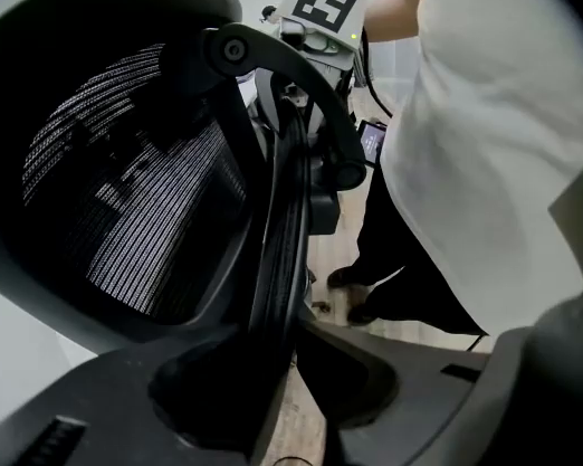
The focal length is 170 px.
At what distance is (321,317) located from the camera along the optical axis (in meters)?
1.033

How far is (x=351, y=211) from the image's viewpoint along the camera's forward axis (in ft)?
4.524

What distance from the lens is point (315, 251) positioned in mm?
1265

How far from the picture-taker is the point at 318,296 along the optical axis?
1.105 meters

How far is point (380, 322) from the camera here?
95.9 centimetres
